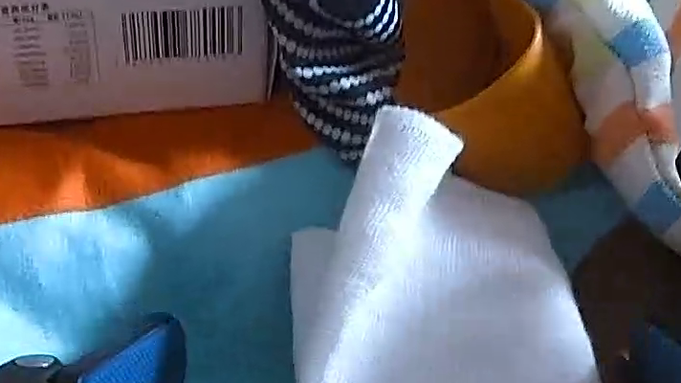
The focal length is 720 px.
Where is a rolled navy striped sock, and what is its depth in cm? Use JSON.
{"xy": [337, 35], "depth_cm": 16.5}
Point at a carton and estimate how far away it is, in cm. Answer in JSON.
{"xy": [36, 8], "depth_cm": 15.2}
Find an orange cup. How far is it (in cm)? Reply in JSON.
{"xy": [495, 95], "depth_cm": 17.0}
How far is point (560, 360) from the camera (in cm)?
13.6
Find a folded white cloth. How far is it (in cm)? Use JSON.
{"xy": [447, 353], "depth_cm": 13.2}
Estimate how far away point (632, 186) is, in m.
0.166
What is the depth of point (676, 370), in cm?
11.7
